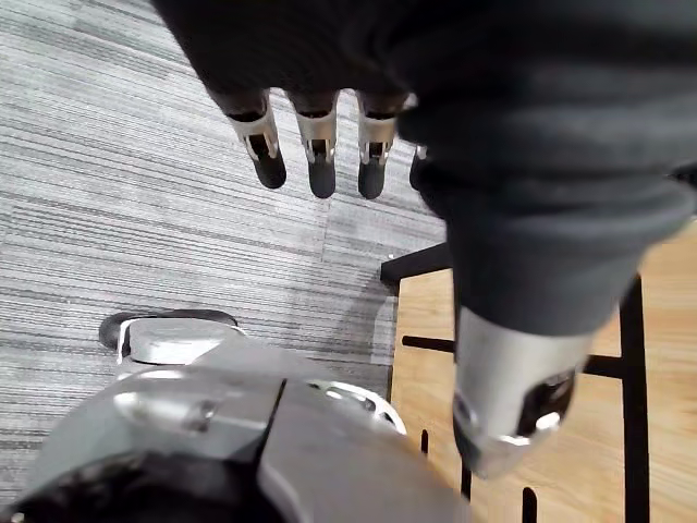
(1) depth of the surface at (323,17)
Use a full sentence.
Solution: The distance between the lens and the surface at (323,17) is 2.7 inches.
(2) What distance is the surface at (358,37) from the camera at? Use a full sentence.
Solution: In camera coordinates, the surface at (358,37) has a depth of 2.6 inches.
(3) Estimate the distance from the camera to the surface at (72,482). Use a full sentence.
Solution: From where the picture was taken, the surface at (72,482) is about 3.9 inches away.
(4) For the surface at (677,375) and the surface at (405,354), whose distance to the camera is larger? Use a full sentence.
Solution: Comparing the surface at (677,375) with the surface at (405,354), the object at greater depth is the surface at (405,354).
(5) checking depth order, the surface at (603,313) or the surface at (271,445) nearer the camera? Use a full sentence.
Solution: For the surface at (603,313) versus the surface at (271,445), closer to the camera is the surface at (603,313).
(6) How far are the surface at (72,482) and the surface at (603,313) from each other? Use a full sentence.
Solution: The estimated distance from the surface at (603,313) to the surface at (72,482) is 6.1 inches.
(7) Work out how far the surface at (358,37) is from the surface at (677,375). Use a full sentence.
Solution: The real-world distance between the surface at (358,37) and the surface at (677,375) is approximately 12.7 inches.
